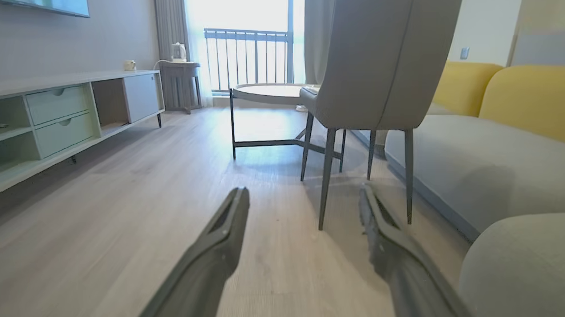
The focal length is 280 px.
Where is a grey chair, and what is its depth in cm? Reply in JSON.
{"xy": [381, 47], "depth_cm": 86.5}
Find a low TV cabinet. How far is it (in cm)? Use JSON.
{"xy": [32, 127], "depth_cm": 117.6}
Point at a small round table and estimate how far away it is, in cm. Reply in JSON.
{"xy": [267, 93], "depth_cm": 151.2}
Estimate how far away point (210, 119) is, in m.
2.89
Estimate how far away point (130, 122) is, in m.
1.93
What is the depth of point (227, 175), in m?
1.59
